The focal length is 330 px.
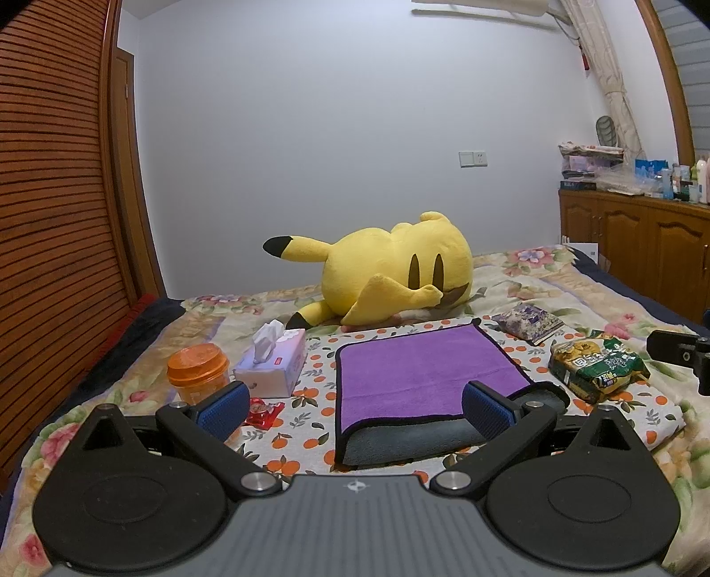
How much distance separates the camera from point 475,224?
181.2 centimetres

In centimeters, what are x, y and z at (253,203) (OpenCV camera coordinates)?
(-59.1, -58.5, 173.2)

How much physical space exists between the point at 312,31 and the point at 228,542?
213.6cm

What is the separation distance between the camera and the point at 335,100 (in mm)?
1558

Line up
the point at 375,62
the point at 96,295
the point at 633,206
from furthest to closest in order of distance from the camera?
the point at 375,62 > the point at 633,206 > the point at 96,295

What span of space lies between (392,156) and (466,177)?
1.458 feet

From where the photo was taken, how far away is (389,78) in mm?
1523

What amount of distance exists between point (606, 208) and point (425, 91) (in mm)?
1183

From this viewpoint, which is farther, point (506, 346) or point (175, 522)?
point (506, 346)

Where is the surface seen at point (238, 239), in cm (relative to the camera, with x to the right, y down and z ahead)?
(-69.4, -39.3, 179.5)

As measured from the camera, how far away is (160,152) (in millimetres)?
1584

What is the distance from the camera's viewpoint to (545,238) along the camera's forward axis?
1.841 metres

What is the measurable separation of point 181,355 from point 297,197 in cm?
152.2

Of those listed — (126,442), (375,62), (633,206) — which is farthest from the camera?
(375,62)

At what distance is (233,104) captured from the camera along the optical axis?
152.7 cm

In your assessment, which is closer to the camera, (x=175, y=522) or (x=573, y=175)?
(x=175, y=522)

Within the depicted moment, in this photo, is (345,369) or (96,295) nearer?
(345,369)

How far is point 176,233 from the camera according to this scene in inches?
69.29

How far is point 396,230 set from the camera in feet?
2.762

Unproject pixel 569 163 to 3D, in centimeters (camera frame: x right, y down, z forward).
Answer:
(129.9, -88.7, 158.8)

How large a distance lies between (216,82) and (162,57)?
1.679 feet

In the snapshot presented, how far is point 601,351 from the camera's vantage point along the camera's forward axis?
1.362 feet

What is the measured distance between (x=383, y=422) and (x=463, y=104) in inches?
73.80
